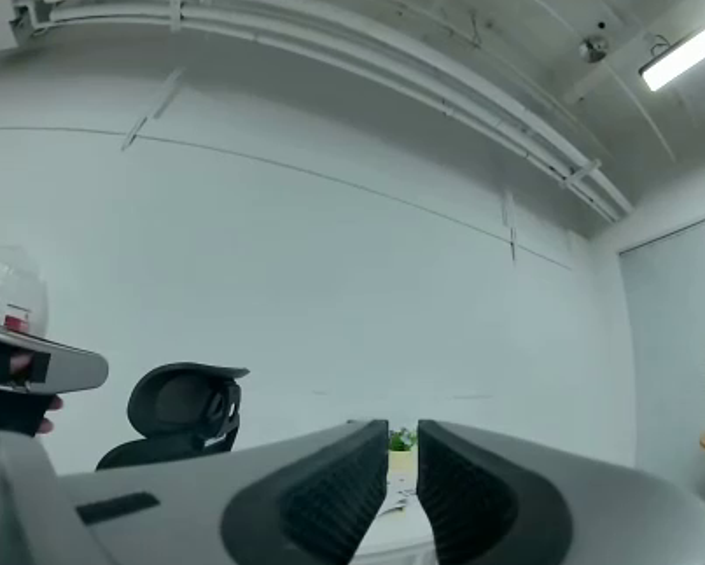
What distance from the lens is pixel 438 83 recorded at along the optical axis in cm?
130.9

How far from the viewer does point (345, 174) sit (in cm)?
148.7

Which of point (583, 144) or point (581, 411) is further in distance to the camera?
point (583, 144)

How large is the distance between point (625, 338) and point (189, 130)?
3688 mm

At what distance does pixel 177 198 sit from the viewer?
1.179 metres

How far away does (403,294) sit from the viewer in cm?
135.6

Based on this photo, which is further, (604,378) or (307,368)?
(604,378)

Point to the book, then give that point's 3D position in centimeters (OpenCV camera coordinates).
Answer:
(397, 497), at (12.1, 68.0, 68.4)

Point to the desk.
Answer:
(389, 539)

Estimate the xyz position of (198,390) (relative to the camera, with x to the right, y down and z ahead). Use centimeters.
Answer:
(-34.8, 23.6, 53.6)

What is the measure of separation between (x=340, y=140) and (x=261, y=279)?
1.003 metres

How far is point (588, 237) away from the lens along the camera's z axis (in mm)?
2200

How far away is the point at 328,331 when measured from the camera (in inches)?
47.16

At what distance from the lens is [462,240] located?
5.238ft

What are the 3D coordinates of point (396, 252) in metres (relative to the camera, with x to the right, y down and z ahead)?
(0.237, -0.164, 1.422)

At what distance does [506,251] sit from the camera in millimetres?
1698

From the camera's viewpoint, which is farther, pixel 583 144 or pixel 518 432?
pixel 583 144

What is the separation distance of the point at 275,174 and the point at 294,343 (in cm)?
88.7

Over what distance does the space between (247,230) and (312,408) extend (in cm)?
86.3
